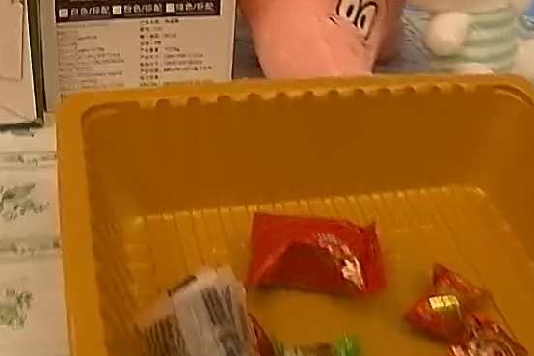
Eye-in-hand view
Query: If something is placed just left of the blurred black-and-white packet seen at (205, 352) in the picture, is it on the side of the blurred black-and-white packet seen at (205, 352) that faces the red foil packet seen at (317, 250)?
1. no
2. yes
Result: 1
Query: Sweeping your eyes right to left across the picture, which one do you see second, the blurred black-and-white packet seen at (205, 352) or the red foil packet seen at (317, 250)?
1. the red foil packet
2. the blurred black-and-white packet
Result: 2
